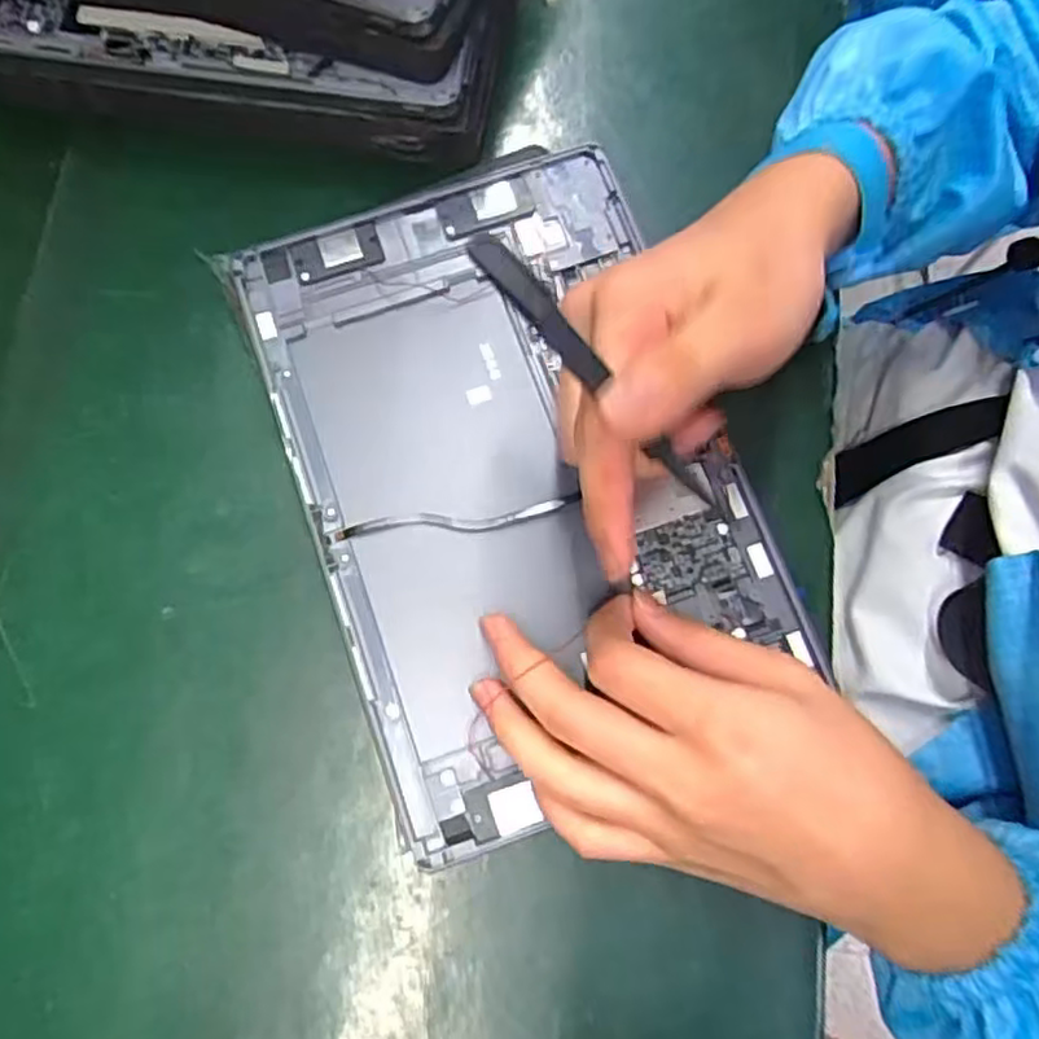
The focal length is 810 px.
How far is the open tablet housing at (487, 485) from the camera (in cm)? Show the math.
Edges: (331, 222), (543, 830)
Real span ≈ 26.0 cm
Apparent span = √((543 − 331)² + (830 − 222)²) = 644 px
Depth = focal length × real span ÷ apparent span = 810 × 26.0 ÷ 644 = 32.7 cm
